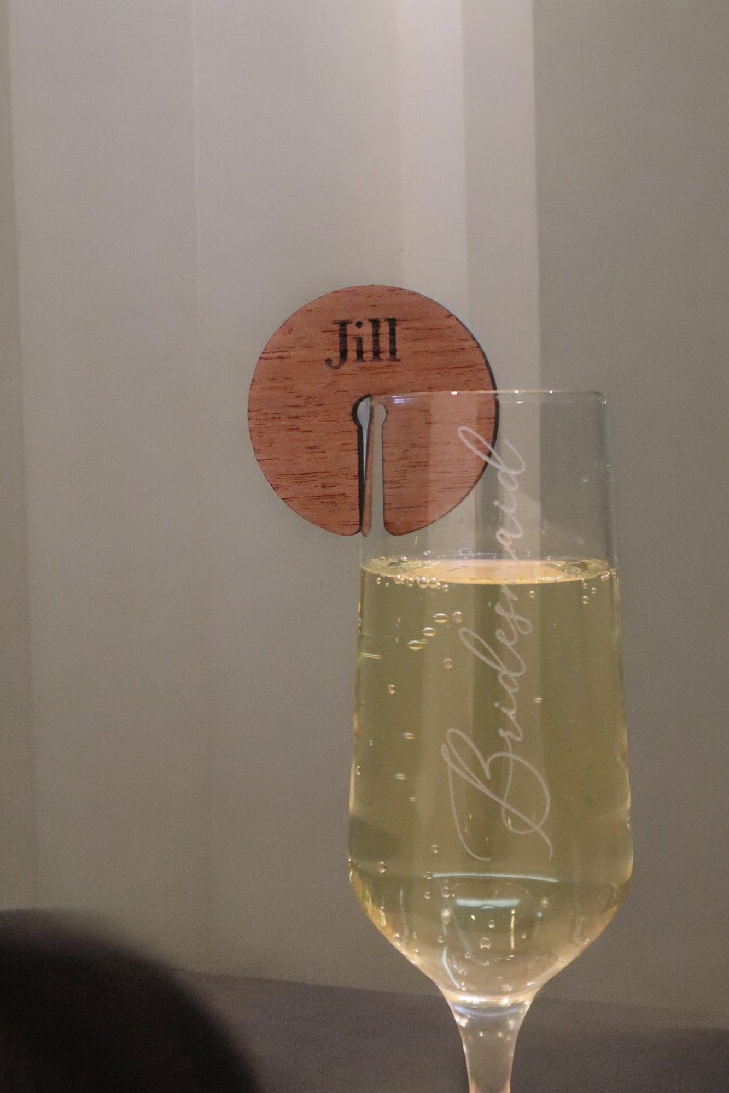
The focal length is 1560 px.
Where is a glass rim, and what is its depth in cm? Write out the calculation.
Location: (502, 393)
Edge pixels: (367, 395), (605, 395)
Size in pixels = 605 - 367 = 238 px
Real size ≈ 4.8 cm
Depth = focal length · real size / size in pixels = 1560 · 4.8 / 238 = 31.5 cm
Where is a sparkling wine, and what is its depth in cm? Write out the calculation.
Location: (490, 767)
Edge pixels: (487, 560), (494, 997)
Size in pixels = √((494 - 487)² + (997 - 560)²) = 437 px
Real size ≈ 8.8 cm
Depth = focal length · real size / size in pixels = 1560 · 8.8 / 437 = 31.4 cm
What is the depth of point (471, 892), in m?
0.308
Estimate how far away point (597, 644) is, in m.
0.318
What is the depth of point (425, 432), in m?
0.312
